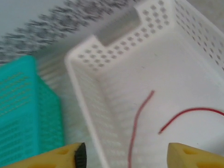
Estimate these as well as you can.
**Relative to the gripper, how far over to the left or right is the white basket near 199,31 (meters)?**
Maybe 0.112 meters to the right.

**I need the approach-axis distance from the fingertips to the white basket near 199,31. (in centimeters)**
Close to 21.1 centimeters.

